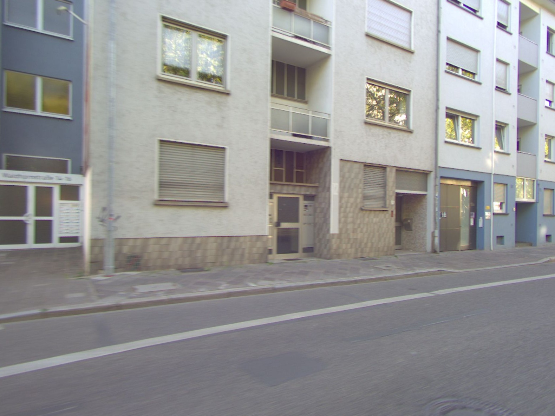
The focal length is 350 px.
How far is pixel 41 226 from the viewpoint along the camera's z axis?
11192mm

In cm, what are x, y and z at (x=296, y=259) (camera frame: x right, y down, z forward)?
(56, 147, 1022)

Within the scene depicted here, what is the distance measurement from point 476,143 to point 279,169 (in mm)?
9093

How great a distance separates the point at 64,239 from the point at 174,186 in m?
5.79

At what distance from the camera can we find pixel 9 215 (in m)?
10.7

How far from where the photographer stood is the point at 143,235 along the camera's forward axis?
8042 mm

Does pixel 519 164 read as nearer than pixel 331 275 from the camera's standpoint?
No

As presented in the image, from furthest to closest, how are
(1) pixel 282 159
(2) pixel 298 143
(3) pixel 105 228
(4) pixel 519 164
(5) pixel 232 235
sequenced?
(4) pixel 519 164 → (1) pixel 282 159 → (2) pixel 298 143 → (5) pixel 232 235 → (3) pixel 105 228

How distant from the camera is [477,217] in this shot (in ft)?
52.4

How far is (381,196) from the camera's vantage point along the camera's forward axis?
494 inches

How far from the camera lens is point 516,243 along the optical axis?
1806cm

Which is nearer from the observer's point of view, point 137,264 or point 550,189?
point 137,264

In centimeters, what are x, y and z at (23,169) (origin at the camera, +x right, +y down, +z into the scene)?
(-817, -120, 1090)

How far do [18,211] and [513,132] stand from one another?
913 inches

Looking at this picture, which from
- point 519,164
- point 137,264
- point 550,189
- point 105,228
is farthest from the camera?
point 550,189

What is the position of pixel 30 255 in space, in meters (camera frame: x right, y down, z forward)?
(-6.75, 1.25, 9.25)

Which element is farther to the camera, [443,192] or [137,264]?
[443,192]

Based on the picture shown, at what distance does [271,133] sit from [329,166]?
229 centimetres

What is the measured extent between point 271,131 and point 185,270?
15.0 ft

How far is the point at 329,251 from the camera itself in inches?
440

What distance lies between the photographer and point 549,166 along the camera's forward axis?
1949 centimetres

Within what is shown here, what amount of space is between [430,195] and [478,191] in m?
3.77

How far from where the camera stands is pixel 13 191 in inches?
425
